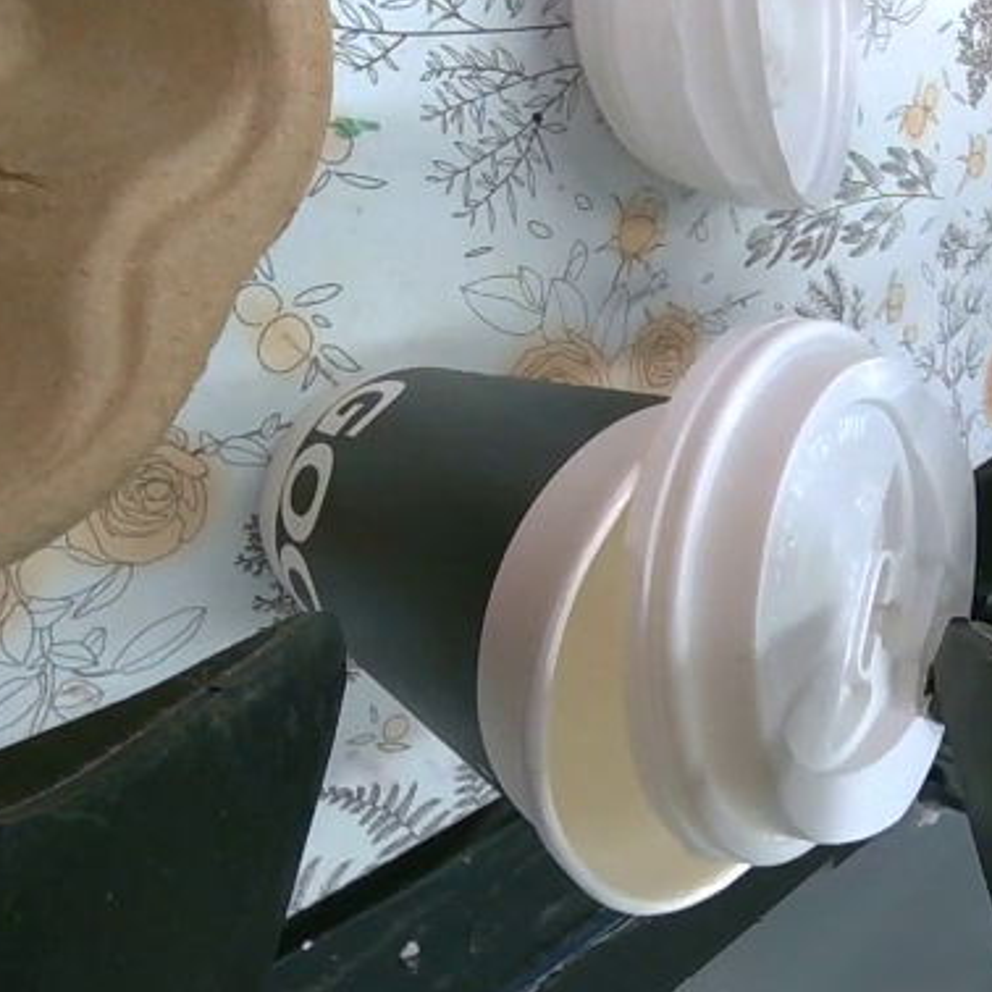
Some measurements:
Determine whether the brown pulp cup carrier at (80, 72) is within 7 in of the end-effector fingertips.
Yes

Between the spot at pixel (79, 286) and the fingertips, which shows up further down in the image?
The fingertips

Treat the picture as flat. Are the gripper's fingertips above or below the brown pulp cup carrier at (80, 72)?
Below

